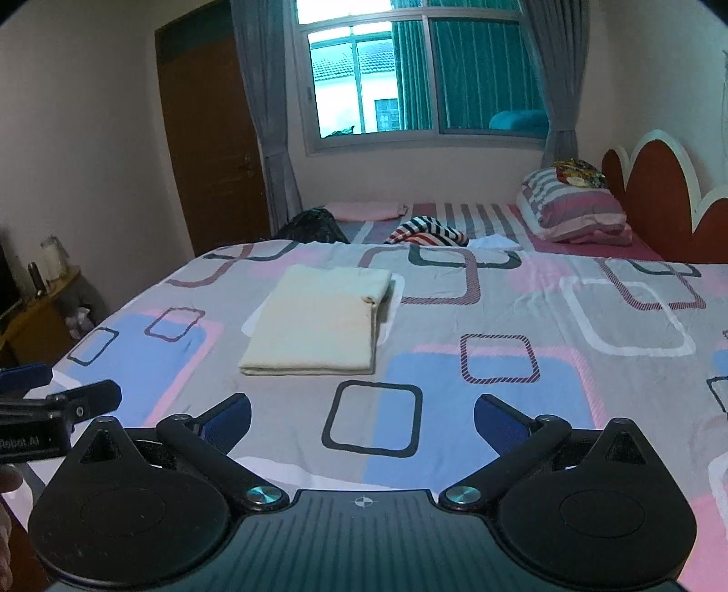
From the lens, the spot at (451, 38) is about 5 feet away.
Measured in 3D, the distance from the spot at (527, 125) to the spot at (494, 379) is 7 feet.
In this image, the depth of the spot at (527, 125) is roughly 6 feet.
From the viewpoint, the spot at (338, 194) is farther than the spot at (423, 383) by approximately 6 feet.
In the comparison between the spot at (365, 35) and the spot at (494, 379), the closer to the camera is the spot at (494, 379).
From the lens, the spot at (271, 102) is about 6 feet away.
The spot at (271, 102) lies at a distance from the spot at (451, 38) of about 4 feet.
